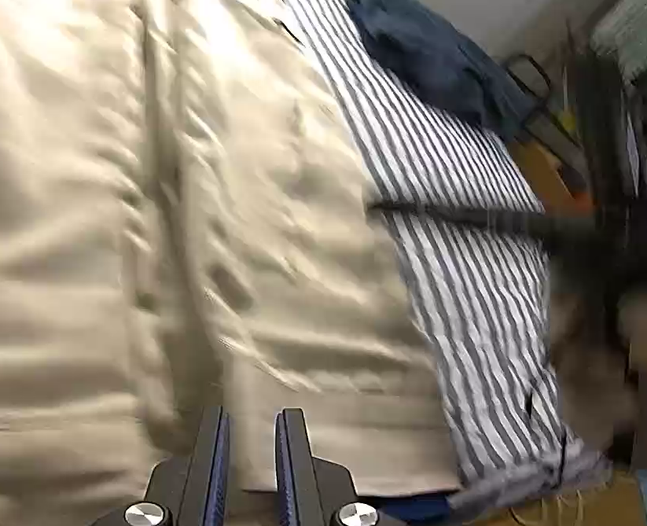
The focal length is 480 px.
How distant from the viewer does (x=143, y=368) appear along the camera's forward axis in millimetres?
172

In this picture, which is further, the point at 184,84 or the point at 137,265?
the point at 184,84

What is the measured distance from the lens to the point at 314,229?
0.985 ft

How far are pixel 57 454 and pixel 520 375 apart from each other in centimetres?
35.8

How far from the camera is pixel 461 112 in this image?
0.650 meters

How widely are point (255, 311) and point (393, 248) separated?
143mm

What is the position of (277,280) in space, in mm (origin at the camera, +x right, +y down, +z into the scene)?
(-24, 9, 257)

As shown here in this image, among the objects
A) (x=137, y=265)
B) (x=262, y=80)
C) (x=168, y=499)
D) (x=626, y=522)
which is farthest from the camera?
(x=626, y=522)

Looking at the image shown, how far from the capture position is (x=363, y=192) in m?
0.355

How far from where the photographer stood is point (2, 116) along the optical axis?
0.178 m

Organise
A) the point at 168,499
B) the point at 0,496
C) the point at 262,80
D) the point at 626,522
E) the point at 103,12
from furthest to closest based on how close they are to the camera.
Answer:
the point at 626,522, the point at 262,80, the point at 103,12, the point at 0,496, the point at 168,499

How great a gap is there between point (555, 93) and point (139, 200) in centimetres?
237.7

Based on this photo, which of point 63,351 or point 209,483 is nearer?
point 209,483

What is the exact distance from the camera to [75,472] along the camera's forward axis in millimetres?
132

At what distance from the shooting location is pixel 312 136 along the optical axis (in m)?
0.354

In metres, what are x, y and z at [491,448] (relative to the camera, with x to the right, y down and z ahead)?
(0.118, 0.121, 0.298)

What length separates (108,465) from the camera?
0.140 m

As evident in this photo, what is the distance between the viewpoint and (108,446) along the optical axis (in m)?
0.145

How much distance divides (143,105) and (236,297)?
128 millimetres

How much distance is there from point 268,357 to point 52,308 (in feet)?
0.332

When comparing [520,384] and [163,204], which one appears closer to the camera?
[163,204]

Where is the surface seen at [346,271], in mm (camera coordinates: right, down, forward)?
(14, 5, 297)

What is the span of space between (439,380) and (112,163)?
0.752 feet
